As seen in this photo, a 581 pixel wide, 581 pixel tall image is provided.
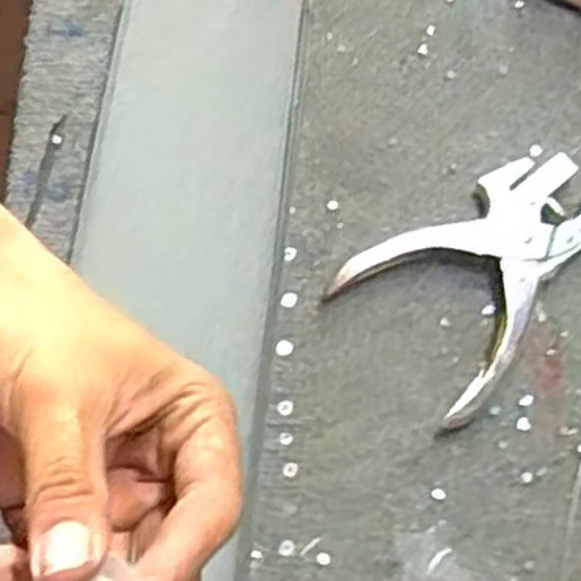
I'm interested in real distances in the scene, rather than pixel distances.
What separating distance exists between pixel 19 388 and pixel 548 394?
0.301 m

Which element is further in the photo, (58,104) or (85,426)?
(58,104)

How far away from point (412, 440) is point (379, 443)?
0.017 metres

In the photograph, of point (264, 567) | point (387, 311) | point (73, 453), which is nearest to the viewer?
point (73, 453)

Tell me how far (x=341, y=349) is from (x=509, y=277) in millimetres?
96

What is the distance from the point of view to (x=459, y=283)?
0.487 meters

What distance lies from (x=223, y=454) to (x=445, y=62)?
0.323 m

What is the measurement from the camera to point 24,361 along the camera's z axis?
0.268 metres

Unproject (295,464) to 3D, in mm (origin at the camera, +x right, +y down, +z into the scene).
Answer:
(2, 86, 454)

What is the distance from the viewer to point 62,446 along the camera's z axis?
0.253 m

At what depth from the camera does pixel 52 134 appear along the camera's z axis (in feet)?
1.625

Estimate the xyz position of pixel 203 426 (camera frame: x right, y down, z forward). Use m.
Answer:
(-0.028, 0.044, 0.293)

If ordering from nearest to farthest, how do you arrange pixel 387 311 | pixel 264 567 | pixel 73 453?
pixel 73 453
pixel 264 567
pixel 387 311

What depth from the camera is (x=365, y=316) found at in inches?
18.88

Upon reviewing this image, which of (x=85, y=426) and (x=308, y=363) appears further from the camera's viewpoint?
(x=308, y=363)

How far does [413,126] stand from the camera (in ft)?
1.683

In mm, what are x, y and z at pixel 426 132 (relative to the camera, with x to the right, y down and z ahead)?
(78, -91, 512)

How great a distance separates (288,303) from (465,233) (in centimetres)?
10.2

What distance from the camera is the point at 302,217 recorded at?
49.5 centimetres

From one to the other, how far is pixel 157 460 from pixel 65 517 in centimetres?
6.3

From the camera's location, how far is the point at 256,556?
1.435 feet

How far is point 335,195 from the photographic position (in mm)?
498

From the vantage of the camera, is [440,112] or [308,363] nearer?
[308,363]
